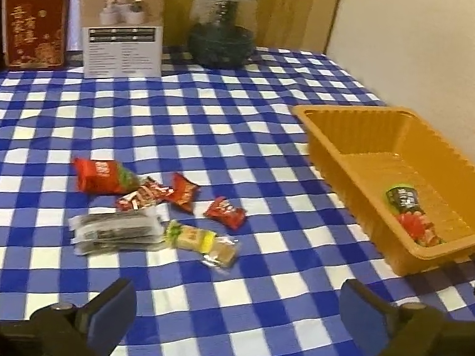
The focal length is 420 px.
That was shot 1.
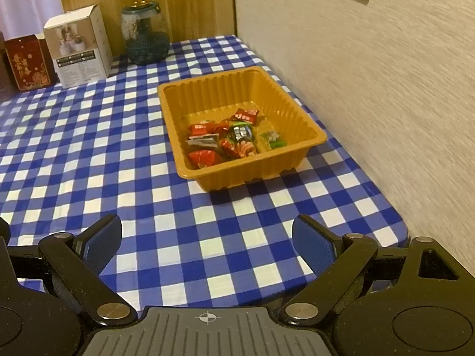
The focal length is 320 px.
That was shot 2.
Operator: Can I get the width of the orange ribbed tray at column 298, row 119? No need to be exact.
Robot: around 22 cm
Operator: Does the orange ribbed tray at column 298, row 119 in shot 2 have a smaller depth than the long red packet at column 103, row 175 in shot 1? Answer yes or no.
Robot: no
